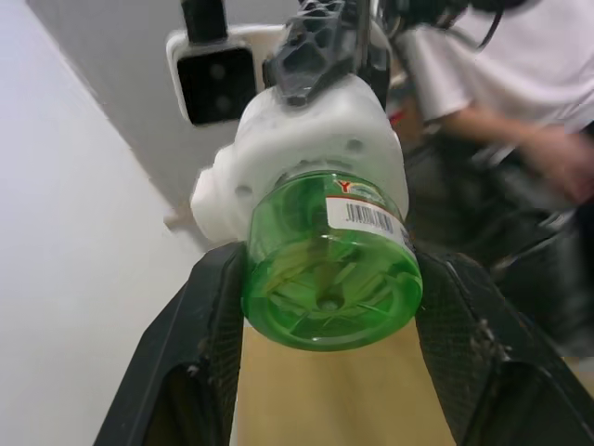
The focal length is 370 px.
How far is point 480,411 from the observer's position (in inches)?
2.43

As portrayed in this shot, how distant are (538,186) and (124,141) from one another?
0.886m

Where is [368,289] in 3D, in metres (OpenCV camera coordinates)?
(0.017, 0.015, 0.083)

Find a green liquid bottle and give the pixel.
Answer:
(329,269)

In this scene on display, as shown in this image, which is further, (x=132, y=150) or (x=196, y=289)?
(x=132, y=150)

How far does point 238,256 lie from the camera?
0.086 m

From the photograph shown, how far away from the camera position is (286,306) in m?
0.085

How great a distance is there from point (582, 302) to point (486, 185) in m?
0.335

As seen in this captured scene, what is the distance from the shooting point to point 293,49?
0.110m

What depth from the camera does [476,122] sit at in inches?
32.34

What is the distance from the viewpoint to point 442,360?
75 mm

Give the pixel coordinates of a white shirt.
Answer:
(521,65)

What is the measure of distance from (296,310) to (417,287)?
0.028 m

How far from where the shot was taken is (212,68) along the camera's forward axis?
0.188 metres

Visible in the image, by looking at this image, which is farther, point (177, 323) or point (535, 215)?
point (535, 215)

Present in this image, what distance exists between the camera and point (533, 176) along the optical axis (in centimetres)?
83.7

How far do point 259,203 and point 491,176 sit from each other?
89.1cm

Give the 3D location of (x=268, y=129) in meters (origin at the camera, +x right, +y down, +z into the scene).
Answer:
(-0.007, -0.025, 0.100)

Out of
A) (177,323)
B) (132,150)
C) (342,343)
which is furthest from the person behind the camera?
(132,150)
